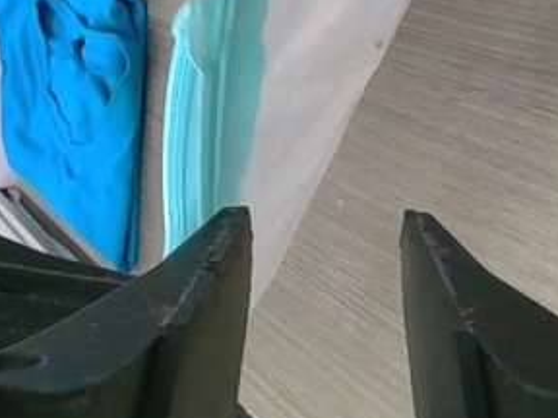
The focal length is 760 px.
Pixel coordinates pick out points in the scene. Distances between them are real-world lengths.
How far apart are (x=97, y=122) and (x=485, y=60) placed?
34.0 centimetres

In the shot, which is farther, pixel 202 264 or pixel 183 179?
pixel 183 179

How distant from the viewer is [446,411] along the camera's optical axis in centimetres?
9.2

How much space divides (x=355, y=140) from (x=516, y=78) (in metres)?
0.10

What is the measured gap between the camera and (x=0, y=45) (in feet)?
2.25

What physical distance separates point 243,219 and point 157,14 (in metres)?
0.41

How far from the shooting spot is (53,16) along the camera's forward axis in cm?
62.3

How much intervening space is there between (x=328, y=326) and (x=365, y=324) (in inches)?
1.22

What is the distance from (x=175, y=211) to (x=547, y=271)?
0.20m

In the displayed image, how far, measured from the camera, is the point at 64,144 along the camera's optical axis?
64.0 cm

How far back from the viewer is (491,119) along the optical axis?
1.045ft

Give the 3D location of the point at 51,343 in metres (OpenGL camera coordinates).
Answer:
(-0.024, -0.014, -0.085)

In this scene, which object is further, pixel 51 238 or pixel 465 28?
pixel 51 238

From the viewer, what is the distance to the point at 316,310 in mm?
439

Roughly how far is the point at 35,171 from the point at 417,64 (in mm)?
450

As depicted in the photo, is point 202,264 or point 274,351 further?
point 274,351

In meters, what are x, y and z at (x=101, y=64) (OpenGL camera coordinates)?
(-0.124, 0.102, -0.537)

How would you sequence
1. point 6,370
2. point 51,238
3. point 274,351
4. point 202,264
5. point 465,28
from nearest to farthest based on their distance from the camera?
point 6,370, point 202,264, point 465,28, point 274,351, point 51,238

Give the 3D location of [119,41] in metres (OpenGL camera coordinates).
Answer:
(-0.108, 0.114, -0.515)

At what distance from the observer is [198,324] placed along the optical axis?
9.8 cm

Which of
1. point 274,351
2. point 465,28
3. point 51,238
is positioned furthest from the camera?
point 51,238

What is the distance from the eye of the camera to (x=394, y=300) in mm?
387

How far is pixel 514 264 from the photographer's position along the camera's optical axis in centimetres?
32.3
